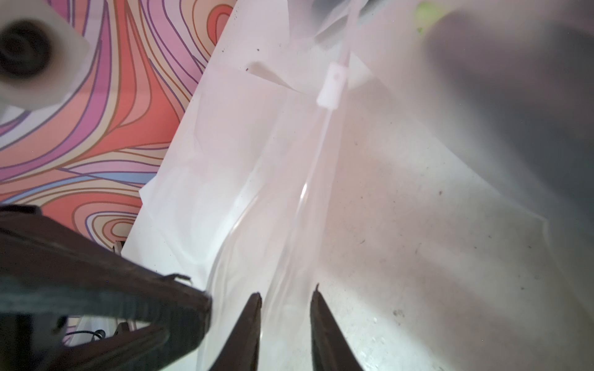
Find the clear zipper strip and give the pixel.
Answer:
(305, 192)

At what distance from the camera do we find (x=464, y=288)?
0.115 meters

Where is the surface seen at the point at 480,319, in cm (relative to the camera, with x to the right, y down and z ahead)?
(10.1, 6.5, 10.8)

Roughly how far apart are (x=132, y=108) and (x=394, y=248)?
1.721 feet

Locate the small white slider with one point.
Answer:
[333,83]

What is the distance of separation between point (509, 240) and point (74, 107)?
0.596m

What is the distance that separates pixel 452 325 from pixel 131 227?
0.595 m

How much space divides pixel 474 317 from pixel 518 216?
54mm

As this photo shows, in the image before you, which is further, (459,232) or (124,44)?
(124,44)

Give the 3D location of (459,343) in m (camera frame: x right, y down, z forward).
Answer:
(0.093, 0.079, 0.111)

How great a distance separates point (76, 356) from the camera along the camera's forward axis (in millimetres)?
77

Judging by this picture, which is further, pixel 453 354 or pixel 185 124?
pixel 185 124

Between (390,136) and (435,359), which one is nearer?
(435,359)

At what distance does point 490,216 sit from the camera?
0.115m

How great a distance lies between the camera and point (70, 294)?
65 mm

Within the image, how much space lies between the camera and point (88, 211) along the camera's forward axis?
43.4cm

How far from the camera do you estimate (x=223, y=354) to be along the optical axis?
62 millimetres

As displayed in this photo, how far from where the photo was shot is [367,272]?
0.482 feet

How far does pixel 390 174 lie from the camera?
153mm
